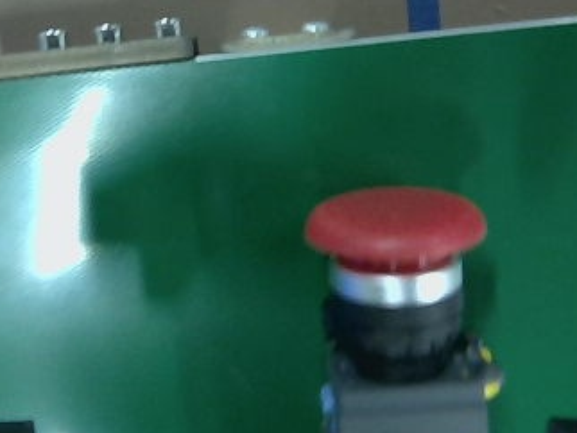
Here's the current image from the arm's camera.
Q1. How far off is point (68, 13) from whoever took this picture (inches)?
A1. Estimated at 10.1 inches.

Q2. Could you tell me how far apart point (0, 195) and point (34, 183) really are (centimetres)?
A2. ~0.9 centimetres

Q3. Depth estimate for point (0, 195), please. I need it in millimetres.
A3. 201 millimetres or so.

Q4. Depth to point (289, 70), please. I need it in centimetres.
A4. Estimated at 19.7 centimetres.

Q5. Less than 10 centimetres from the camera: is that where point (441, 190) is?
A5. No.

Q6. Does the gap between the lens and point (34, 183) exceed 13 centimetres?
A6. Yes.

